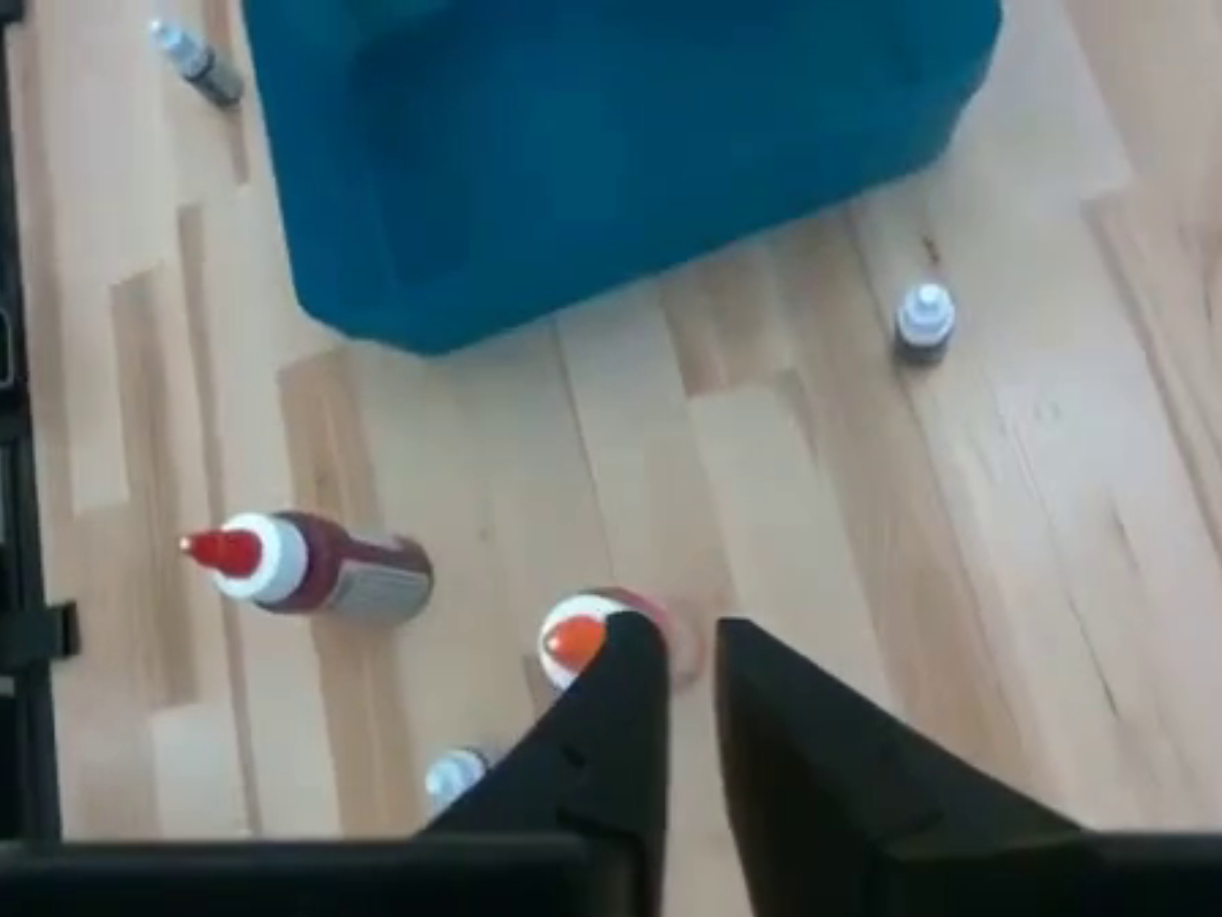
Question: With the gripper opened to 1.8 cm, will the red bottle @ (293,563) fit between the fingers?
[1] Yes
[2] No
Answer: [2] No

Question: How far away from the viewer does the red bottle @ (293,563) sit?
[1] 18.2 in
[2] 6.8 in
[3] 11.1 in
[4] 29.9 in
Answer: [3] 11.1 in

